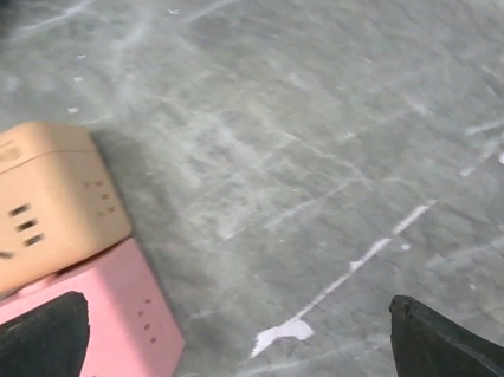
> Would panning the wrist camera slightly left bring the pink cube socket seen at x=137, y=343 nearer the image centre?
Yes.
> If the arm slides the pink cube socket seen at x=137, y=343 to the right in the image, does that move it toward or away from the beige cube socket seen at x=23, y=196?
Away from.
